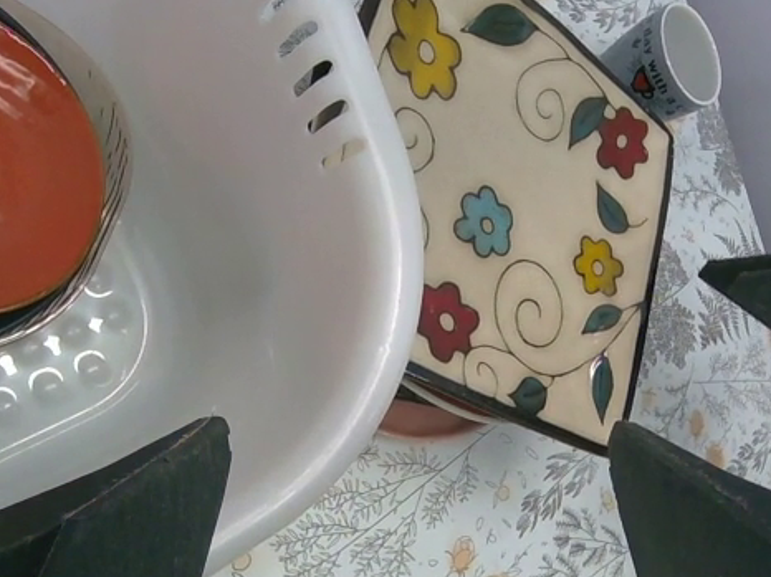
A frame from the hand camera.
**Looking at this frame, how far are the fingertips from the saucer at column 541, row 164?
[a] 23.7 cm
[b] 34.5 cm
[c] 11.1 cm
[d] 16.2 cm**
a

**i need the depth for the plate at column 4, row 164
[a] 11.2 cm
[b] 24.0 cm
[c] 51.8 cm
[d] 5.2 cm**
b

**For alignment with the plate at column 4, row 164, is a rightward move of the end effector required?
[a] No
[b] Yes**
a

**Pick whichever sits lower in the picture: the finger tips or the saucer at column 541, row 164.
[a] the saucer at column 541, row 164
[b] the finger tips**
b

